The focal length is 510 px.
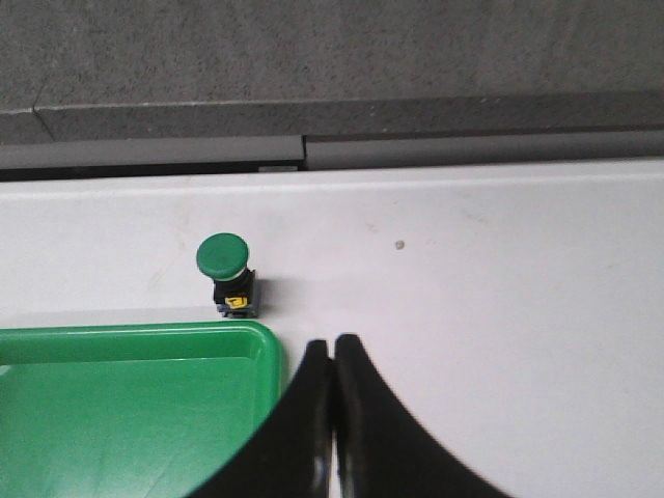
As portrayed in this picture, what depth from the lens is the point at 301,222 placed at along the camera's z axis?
484 mm

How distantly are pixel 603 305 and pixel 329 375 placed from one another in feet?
1.31

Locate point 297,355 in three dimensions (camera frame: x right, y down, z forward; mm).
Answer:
(-25, 94, 407)

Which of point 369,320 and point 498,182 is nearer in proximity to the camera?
point 369,320

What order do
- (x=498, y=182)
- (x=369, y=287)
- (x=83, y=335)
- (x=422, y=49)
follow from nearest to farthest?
(x=83, y=335), (x=369, y=287), (x=422, y=49), (x=498, y=182)

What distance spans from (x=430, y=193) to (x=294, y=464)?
0.45 metres

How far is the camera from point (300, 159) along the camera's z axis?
520 mm

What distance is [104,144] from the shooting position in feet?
1.63

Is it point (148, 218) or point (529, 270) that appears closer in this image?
point (529, 270)

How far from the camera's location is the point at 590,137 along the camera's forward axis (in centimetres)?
49.3

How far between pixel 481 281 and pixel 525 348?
0.213ft

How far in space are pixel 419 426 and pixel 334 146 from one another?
0.44 metres

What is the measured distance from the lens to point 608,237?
462 millimetres

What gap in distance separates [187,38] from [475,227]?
1.072 feet

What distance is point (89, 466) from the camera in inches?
14.36

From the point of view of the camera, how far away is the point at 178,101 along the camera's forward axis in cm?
44.0

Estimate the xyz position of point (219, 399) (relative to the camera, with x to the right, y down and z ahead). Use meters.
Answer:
(-0.083, 0.123, 0.389)

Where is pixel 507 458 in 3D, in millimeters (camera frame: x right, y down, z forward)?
(125, 154, 360)

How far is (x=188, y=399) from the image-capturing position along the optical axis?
39.0 centimetres

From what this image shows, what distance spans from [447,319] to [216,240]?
7.77 inches

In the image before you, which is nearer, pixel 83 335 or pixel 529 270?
pixel 83 335

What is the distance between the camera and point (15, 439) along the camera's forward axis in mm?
376

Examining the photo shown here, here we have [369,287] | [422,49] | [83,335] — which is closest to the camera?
[83,335]
